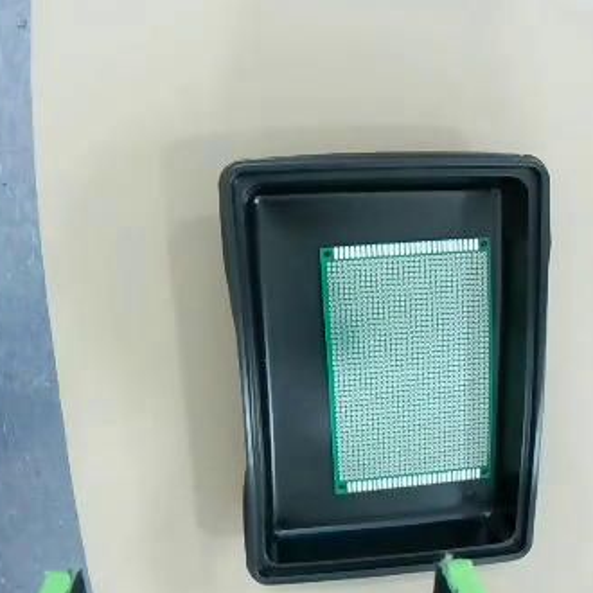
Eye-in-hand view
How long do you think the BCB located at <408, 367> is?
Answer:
approximately 0.118 m
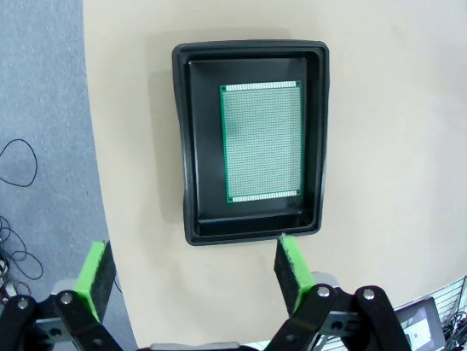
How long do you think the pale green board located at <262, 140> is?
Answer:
approximately 0.118 m
